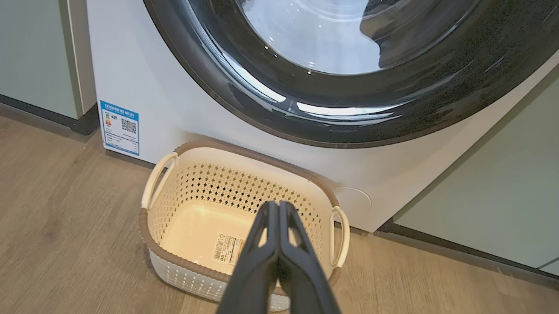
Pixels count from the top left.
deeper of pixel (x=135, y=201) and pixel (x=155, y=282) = Pixel (x=135, y=201).
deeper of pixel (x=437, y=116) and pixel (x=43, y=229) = Pixel (x=43, y=229).
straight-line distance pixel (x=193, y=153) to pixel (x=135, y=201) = 0.162 metres.
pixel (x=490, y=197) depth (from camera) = 0.529 metres.
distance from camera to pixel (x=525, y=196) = 0.517 metres.
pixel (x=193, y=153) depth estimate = 0.499 metres.
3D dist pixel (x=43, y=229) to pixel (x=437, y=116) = 0.629 metres.
